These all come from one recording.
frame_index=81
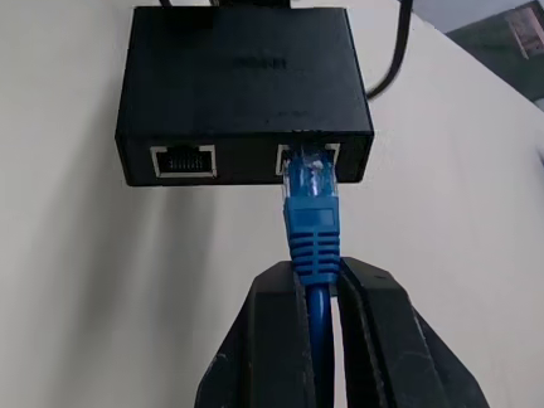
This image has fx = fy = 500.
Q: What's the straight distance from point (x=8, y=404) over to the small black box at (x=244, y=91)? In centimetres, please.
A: 12.5 centimetres
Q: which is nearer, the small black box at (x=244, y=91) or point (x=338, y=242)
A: Point (x=338, y=242)
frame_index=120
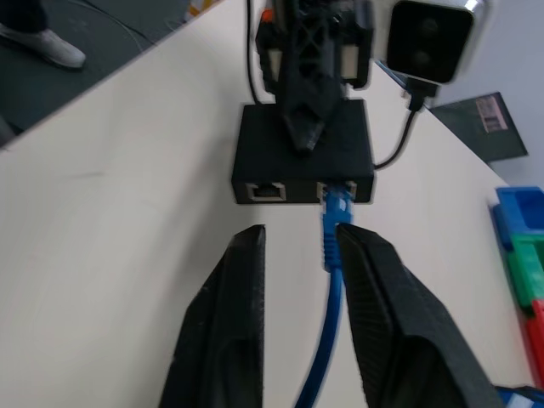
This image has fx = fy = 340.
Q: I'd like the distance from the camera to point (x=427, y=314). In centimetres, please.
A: 6.2 centimetres
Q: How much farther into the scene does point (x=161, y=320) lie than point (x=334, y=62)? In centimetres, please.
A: 3.8 centimetres
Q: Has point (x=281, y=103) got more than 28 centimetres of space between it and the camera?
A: No
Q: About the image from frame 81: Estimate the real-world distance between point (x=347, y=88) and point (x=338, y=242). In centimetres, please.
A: 5.7 centimetres
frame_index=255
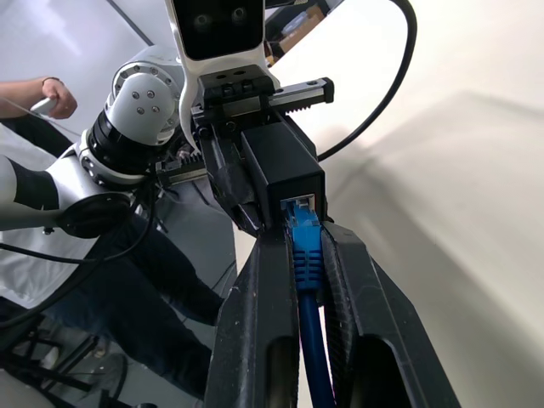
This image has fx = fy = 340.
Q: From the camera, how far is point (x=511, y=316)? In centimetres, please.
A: 15.1 centimetres
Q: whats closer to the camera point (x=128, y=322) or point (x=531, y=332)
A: Point (x=531, y=332)
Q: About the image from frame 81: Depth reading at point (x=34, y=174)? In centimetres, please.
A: 21.0 centimetres
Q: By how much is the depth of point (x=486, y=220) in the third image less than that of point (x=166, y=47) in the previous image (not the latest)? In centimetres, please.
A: 11.5 centimetres
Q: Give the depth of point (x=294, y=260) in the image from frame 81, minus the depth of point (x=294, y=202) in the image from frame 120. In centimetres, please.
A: -4.2 centimetres
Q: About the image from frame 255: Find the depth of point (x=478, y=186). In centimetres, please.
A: 20.2 centimetres
